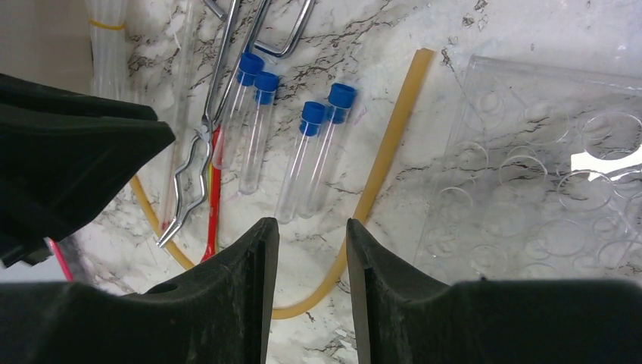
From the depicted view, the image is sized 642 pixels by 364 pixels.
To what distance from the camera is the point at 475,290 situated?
3.3cm

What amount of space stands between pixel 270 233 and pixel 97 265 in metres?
0.42

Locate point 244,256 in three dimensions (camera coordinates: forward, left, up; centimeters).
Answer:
(9.7, 2.3, -2.2)

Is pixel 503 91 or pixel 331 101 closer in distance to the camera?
pixel 503 91

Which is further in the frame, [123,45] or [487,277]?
[123,45]

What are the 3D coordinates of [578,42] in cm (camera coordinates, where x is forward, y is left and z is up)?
(12.2, -9.6, 5.3)

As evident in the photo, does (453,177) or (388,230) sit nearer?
(453,177)

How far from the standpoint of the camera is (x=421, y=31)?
14.8 centimetres

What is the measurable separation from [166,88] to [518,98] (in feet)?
0.77

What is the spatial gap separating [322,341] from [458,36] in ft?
0.72

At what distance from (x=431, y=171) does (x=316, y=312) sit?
0.14 meters

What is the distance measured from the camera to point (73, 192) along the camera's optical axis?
17.2 cm

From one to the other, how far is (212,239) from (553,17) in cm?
25.4

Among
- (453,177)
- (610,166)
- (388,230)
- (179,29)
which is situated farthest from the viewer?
(179,29)

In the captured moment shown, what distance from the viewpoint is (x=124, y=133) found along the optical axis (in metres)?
0.18

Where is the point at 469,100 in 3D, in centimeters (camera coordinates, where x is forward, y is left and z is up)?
(14.7, -6.6, 3.7)

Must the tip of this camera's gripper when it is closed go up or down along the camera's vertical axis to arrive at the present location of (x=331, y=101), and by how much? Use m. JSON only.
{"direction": "up", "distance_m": 0.061}

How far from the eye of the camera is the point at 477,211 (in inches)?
6.30

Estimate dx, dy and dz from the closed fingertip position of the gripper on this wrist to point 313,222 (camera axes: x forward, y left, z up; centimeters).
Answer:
(6.6, 0.1, -0.6)

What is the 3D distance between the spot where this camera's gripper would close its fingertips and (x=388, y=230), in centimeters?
5.9

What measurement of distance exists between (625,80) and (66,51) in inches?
13.81

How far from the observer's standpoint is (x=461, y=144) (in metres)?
0.15

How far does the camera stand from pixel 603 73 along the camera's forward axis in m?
0.12

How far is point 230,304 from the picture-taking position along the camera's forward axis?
2.95 inches

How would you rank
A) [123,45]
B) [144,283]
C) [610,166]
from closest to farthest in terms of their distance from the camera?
[610,166], [123,45], [144,283]

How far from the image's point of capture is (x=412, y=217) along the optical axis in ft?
0.58

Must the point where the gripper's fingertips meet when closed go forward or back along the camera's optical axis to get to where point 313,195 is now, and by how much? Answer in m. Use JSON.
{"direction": "forward", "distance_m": 0.059}
